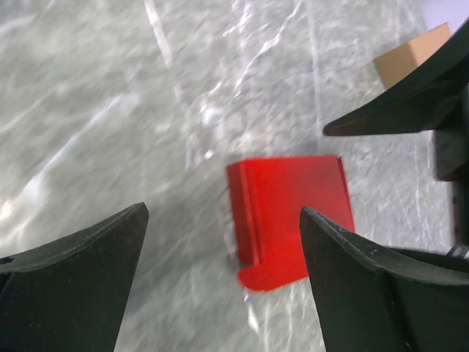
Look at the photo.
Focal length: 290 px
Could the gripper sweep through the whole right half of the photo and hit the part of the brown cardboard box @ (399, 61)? yes
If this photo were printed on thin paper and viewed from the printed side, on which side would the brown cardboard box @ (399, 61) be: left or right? right
